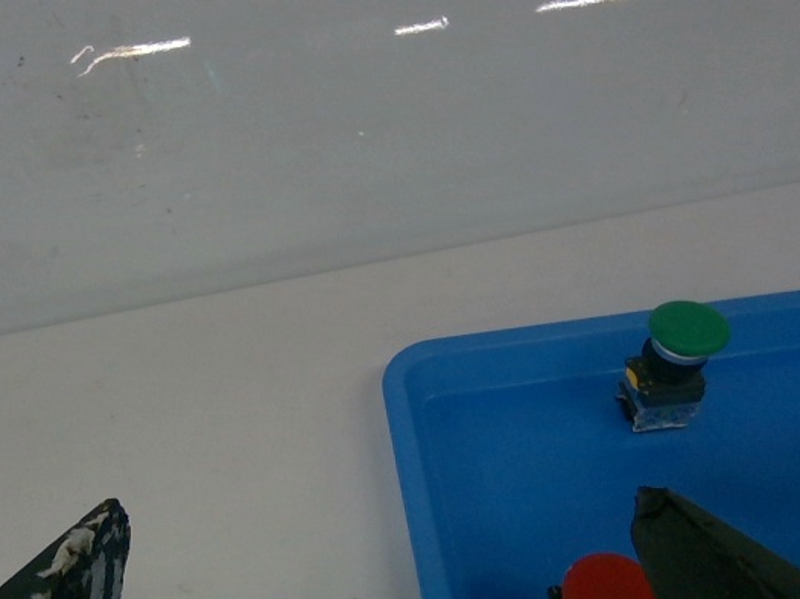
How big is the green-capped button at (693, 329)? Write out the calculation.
Actual size: about 3.8 cm
Endpoints: (650, 329), (729, 329)
Size in pixels = 729 - 650 = 79 px
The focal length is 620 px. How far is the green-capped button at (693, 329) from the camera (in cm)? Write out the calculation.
Depth = focal length * actual size / size in pixels = 620 * 3.8 / 79 = 29.8 cm
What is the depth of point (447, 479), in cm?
34.9
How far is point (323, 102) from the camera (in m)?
0.442
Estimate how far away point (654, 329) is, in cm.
31.2
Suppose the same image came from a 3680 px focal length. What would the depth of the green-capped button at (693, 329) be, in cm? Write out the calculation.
Depth = focal length * actual size / size in pixels = 3680 * 3.8 / 79 = 177.0 cm
